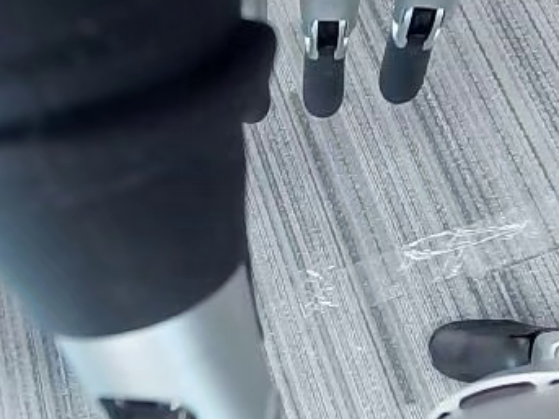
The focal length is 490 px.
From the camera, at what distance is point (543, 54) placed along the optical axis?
1.891 ft

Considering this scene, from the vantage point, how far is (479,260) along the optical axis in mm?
561

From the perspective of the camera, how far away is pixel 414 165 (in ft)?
1.974

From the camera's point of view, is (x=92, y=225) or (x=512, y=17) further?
(x=512, y=17)

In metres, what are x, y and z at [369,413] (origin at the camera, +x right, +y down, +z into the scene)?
(0.104, 0.240, 0.579)

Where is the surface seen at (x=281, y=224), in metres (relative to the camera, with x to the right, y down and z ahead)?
(0.000, 0.020, 0.650)

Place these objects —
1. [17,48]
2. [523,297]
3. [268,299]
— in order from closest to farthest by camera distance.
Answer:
[17,48], [523,297], [268,299]

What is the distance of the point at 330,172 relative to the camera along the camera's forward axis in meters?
0.637

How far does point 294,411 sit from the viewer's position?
1.996ft

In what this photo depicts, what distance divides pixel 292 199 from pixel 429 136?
7.35 inches

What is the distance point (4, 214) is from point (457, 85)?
62.2 centimetres

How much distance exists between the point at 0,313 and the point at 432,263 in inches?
26.15

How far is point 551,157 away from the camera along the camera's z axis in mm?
555

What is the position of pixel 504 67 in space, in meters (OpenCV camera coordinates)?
(0.261, -0.165, 0.587)

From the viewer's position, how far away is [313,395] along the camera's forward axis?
60.4 centimetres

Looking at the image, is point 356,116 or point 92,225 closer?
point 92,225

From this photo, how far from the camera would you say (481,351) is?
53.9 centimetres

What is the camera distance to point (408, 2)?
0.440ft

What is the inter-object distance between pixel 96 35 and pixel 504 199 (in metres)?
0.586

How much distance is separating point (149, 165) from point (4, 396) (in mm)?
863

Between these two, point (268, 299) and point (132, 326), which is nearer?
point (132, 326)

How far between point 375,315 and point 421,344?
6.0 centimetres

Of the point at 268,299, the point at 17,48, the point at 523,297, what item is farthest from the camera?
the point at 268,299
